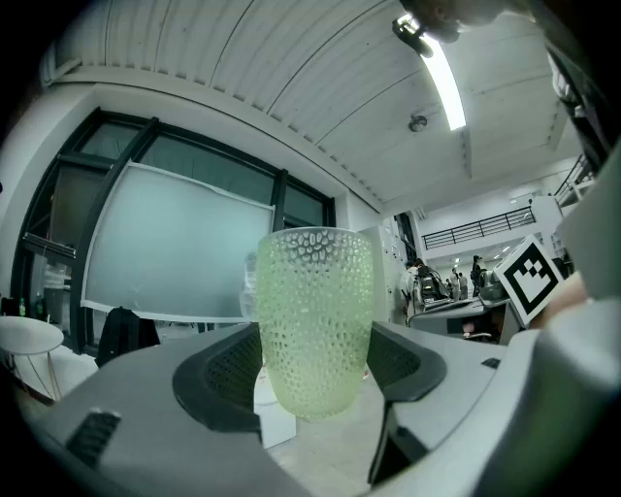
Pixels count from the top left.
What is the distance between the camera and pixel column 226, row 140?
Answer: 1.300 meters
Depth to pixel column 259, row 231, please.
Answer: 1.483 meters
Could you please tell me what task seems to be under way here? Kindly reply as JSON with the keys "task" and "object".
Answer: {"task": "holding or grasping an object with a gripper", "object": "translucent, textured tumbler"}
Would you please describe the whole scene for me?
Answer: This is a wide-angle view of a bright indoor space with a white ribbed ceiling, a lit strip light and large dark-framed windows on the left. In front, a translucent, pale green tumbler with a bumpy texture sits between the dark jaws of a gripper. A black-and-white square marker, a railing and some cluttered work areas can be seen on the right.
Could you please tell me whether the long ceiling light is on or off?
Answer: The long ceiling light is on.
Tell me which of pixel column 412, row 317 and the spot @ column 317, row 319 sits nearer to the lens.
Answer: the spot @ column 317, row 319
